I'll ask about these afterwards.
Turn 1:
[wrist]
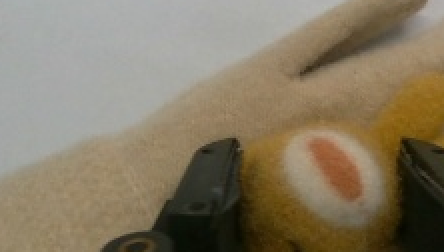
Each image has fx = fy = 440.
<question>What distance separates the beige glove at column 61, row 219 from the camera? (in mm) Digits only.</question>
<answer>91</answer>
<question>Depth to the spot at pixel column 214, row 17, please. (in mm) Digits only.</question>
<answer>162</answer>
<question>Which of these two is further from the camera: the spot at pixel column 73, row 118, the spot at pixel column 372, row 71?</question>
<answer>spot at pixel column 73, row 118</answer>
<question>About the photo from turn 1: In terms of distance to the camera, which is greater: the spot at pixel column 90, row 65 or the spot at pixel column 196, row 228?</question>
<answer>spot at pixel column 90, row 65</answer>
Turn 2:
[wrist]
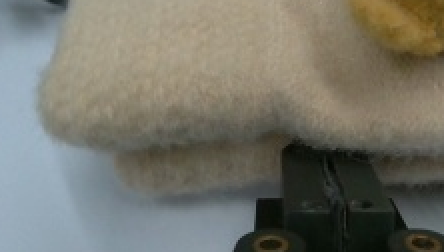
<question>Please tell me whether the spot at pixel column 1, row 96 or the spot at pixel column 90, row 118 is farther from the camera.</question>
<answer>spot at pixel column 1, row 96</answer>
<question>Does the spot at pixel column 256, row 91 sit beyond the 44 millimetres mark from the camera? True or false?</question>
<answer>true</answer>
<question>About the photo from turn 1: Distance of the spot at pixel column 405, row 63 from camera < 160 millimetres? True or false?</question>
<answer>true</answer>
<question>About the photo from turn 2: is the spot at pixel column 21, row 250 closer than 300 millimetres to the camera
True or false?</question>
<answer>true</answer>
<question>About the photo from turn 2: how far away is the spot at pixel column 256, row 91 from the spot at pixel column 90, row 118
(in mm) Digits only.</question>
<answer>37</answer>
